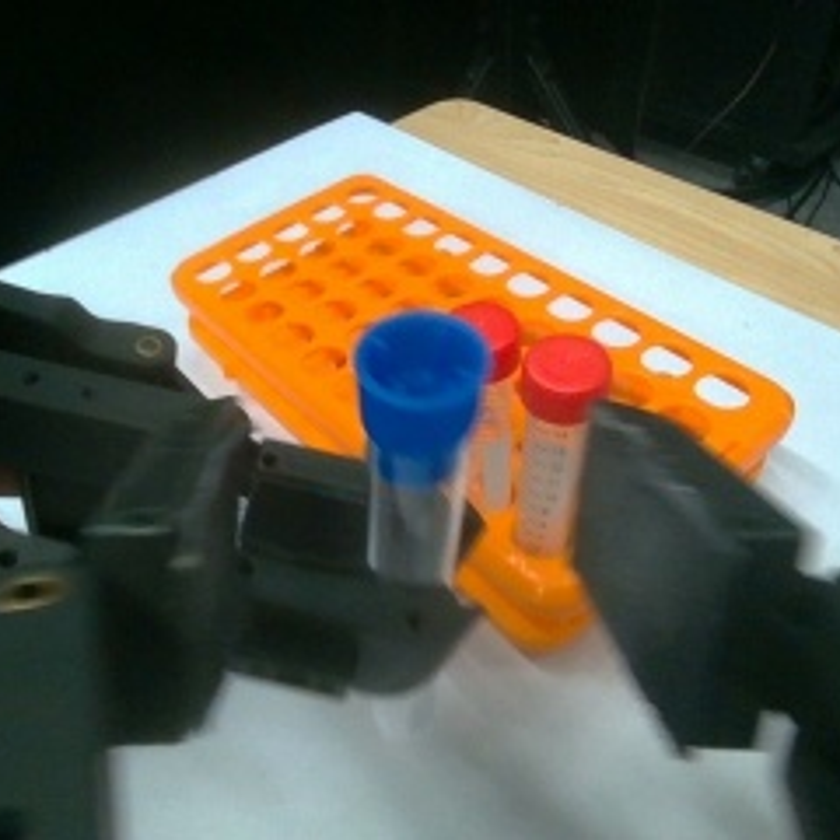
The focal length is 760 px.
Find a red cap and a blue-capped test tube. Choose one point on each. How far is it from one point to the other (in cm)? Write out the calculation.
Red cap: at (565, 372), depth ≈ 17.5 cm
Blue-capped test tube: at (421, 355), depth ≈ 9.4 cm
Difference in the image plane ≈ 4.3 cm
Depth difference = 17.5 − 9.4 = 8.1 cm
Total distance = √(difference in the image plane² + depth difference²) = √(4.3² + 8.1²) = 9.2 cm
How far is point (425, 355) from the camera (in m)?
0.094
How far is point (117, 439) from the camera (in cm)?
13.1
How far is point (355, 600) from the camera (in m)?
0.114
